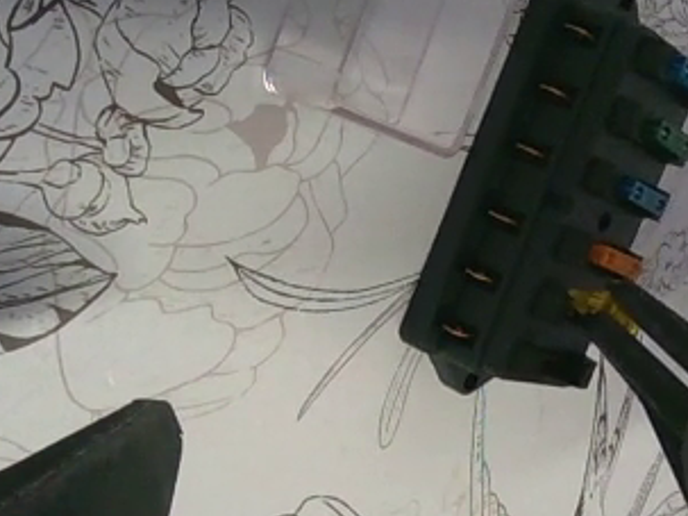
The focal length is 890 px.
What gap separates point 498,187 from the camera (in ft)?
0.713

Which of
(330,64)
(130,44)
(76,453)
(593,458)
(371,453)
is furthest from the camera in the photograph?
(593,458)

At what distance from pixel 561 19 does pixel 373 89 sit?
5.2 centimetres

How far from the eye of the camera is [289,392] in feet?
0.690

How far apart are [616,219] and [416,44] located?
0.220 ft

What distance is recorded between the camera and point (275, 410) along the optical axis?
8.26 inches

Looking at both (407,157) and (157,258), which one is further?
(407,157)

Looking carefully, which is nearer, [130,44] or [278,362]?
[130,44]

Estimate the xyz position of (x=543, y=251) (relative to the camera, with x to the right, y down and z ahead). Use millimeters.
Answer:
(49, -2, 212)

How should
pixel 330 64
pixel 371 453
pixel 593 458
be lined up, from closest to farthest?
pixel 330 64 < pixel 371 453 < pixel 593 458

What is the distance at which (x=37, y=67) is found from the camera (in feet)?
0.500

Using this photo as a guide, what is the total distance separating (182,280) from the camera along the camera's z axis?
18.3 cm

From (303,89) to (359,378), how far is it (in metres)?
0.076

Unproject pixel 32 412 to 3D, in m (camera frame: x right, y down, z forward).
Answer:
(-0.058, 0.029, 0.173)

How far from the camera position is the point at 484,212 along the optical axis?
0.218 meters

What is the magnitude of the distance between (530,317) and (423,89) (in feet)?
0.200

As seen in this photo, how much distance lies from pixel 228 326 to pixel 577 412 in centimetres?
15.0

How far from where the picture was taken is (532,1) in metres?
0.213

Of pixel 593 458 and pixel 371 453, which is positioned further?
pixel 593 458

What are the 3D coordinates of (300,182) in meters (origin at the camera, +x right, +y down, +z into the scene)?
(-0.009, -0.016, 0.192)

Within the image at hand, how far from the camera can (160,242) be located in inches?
6.97

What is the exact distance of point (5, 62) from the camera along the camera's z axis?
150 mm
